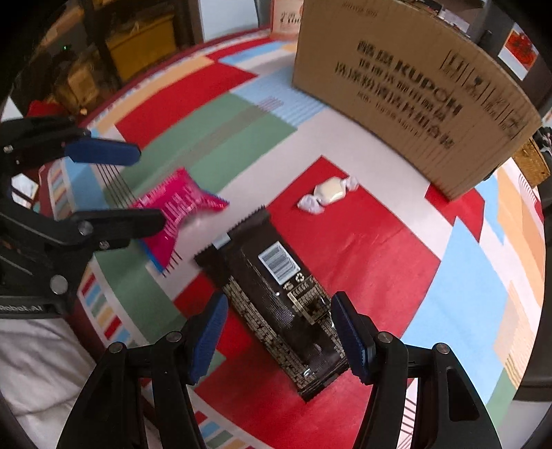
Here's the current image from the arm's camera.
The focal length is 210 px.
Please work out how wide the black snack packet is. Report lengths in centimetres. Answer in JSON.
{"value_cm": 5.1}
